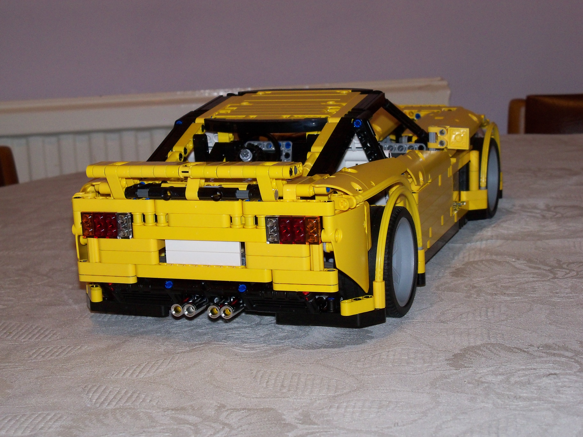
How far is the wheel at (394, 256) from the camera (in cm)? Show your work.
Edge pixels: (394, 207), (393, 317)
Physical span ~ 6.9 cm
Apparent span = sqrt((394 - 393)**2 + (317 - 207)**2) = 110 px
Focal length ~ 1180 px
Depth = focal length * physical span / apparent span = 1180 * 6.9 / 110 = 74.0 cm
